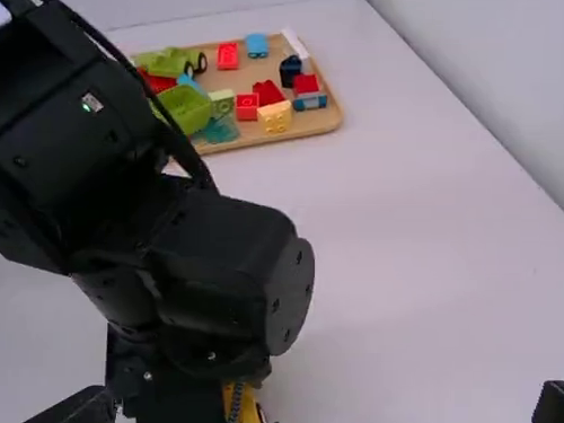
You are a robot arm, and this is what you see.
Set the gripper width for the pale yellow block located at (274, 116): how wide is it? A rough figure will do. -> 4 centimetres.
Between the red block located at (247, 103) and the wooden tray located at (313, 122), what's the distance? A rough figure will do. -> 9 centimetres.
